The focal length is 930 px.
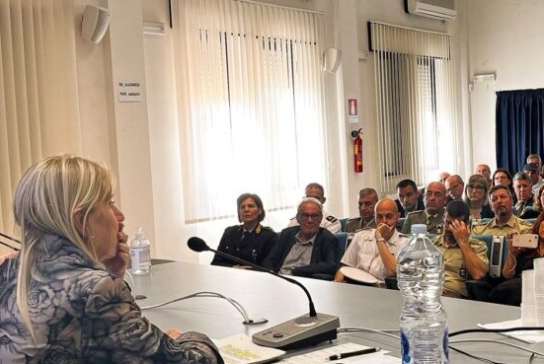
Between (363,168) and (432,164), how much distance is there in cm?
210

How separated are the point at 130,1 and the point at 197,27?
96 cm

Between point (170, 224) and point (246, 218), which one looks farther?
point (170, 224)

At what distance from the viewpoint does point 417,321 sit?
1.88 m

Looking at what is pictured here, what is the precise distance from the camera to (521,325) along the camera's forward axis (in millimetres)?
2574

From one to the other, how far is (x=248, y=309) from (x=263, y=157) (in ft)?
20.7

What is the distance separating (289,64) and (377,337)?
745 cm

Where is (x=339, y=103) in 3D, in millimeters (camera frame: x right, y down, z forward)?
(756, -884, 10403)

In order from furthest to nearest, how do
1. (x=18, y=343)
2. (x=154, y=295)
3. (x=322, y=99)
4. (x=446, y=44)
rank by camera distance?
(x=446, y=44), (x=322, y=99), (x=154, y=295), (x=18, y=343)

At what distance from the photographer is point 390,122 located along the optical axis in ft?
37.4

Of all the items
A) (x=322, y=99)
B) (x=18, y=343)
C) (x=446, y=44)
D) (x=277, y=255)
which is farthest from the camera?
(x=446, y=44)

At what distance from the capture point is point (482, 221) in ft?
20.2

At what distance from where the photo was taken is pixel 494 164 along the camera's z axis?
43.4ft

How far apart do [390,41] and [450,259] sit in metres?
6.56

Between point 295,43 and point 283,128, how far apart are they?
95cm

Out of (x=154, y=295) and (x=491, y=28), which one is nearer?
(x=154, y=295)

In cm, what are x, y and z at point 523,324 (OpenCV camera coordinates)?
(72, 40, 258)

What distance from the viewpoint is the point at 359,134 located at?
34.6 ft

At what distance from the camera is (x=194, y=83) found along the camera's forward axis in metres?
8.80

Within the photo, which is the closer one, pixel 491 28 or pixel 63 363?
pixel 63 363

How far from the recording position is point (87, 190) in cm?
202

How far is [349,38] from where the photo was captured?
409 inches

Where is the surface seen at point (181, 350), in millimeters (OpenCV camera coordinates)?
(-198, 372, 2064)
